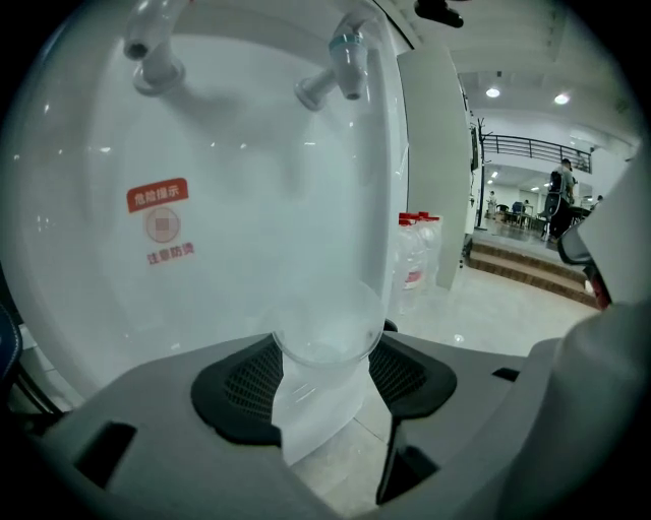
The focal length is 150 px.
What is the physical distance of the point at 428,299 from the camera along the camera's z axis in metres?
0.843

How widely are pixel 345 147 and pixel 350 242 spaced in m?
0.084

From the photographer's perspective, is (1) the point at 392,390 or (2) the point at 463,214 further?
(2) the point at 463,214

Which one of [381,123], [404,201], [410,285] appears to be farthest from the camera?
[404,201]

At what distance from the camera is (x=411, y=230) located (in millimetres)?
666

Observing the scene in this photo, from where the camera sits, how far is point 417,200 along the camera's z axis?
950 mm

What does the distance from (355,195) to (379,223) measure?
0.041 m

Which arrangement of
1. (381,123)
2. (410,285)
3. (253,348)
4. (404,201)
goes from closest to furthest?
(253,348)
(381,123)
(410,285)
(404,201)

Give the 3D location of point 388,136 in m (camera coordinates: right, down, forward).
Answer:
(0.061, -0.118, 0.118)

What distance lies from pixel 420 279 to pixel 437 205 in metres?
0.538

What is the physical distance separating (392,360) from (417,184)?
1.194 meters

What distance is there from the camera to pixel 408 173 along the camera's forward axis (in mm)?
940

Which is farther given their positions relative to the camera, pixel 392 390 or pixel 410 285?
pixel 410 285

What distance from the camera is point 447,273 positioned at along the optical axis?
2.965ft

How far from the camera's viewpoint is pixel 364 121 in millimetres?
119

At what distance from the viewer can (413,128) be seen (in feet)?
2.595

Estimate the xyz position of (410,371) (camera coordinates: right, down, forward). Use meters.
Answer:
(0.035, 0.047, 0.050)

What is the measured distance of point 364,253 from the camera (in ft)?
0.486

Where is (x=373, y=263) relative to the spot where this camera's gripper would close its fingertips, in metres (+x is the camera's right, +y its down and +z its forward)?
(0.042, -0.049, 0.044)

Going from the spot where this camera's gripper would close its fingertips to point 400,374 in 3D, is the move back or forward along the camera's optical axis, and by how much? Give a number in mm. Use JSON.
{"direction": "back", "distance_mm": 53}

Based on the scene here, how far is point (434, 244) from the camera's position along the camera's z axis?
0.828 m

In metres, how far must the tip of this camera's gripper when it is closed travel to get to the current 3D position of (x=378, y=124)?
0.190

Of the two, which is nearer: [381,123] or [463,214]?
[381,123]

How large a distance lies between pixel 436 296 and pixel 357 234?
3.436ft

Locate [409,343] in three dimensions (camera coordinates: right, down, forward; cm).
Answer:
(4.0, 4.1, 6.2)

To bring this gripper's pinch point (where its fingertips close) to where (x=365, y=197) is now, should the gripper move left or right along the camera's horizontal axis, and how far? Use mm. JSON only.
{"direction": "right", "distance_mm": 30}

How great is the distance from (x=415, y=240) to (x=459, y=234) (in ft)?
1.483
